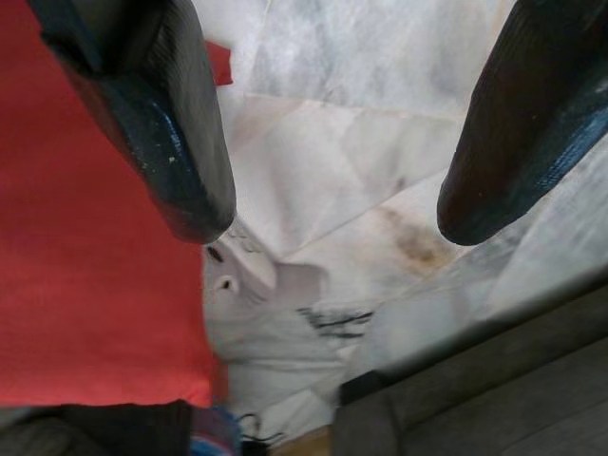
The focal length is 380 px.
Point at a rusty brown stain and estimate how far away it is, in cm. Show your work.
Location: (425, 252)
Opposite edges: (401, 263), (420, 225)
Apparent span = sqrt((420 - 401)^2 + (263 - 225)^2) = 42 px
Real span ≈ 10.6 cm
Distance = focal length * real span / apparent span = 380 * 10.6 / 42 = 95.9 cm
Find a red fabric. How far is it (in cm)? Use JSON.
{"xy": [121, 339], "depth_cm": 27.1}
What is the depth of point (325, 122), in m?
0.724
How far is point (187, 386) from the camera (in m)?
0.310
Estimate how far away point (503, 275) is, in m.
0.967
